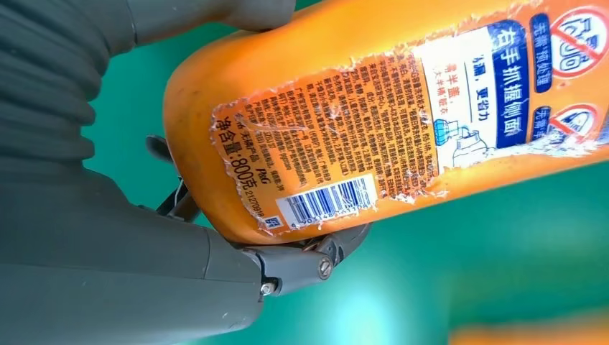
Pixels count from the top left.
The distance from the camera to the point at (240, 65) comes out to 10.7 cm.
Measured from the camera, the point at (257, 58) is 10.6 cm away.
Measured in 3D, the distance from the point at (356, 21) to the point at (240, 65) is 4.2 cm.
The point at (424, 28) and the point at (365, 46) sit about 1.9 cm from each other.
